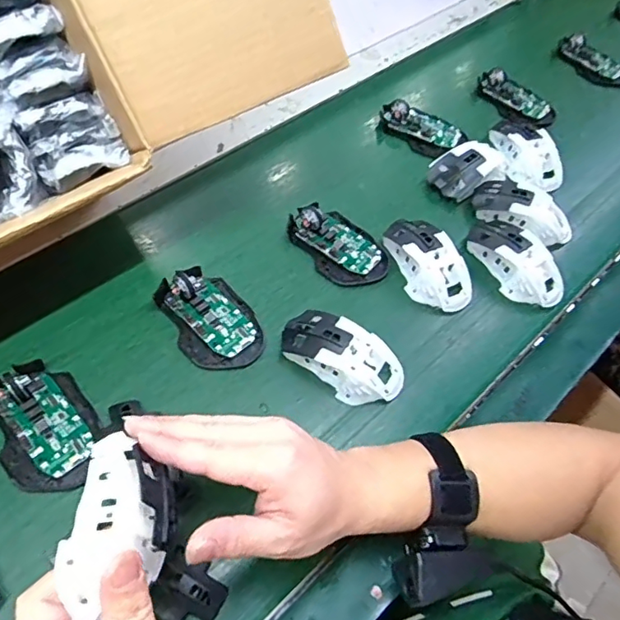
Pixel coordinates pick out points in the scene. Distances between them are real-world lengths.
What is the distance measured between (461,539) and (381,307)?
0.23 metres

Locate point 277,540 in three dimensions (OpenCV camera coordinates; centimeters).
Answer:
(-1.9, 13.4, 30.8)

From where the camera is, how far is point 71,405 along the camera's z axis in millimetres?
444

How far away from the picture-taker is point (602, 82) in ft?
2.54

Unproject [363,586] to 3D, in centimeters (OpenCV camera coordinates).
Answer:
(4.0, 20.7, 39.8)

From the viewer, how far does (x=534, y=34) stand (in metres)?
1.03

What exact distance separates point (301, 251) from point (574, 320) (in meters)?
0.29

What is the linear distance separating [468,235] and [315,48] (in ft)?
0.86

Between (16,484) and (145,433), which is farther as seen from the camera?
(16,484)

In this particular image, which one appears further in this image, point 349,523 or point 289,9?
point 289,9

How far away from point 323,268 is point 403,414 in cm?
16.9

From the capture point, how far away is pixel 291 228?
0.57 m

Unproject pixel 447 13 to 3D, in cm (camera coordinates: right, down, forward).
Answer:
(22.0, -47.4, 84.9)

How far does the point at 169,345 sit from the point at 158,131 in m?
0.19

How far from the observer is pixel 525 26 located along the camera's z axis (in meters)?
1.00

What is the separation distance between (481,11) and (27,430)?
892 mm

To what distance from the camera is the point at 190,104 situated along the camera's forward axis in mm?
425

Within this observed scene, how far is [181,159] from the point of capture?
614mm

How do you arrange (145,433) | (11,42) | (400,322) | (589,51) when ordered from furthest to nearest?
(589,51), (400,322), (11,42), (145,433)

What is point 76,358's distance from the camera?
0.47 meters

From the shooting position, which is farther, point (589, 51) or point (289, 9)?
point (589, 51)

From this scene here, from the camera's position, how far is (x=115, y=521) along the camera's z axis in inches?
11.48

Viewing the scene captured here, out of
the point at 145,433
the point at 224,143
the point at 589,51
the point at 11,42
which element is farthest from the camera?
the point at 589,51
